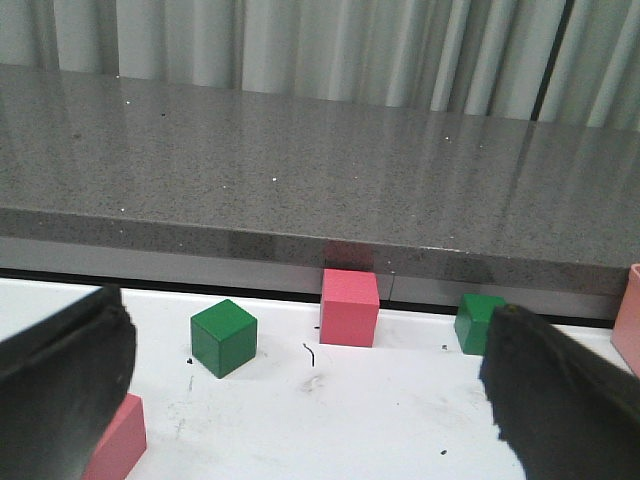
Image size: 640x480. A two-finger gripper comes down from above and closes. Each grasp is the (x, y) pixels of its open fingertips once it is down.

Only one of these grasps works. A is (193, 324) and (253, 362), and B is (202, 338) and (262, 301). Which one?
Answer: A

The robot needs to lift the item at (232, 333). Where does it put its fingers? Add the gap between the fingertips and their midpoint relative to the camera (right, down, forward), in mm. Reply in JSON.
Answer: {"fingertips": [[188, 329], [231, 373]], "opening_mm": 77, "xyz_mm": [-111, 132, 491]}

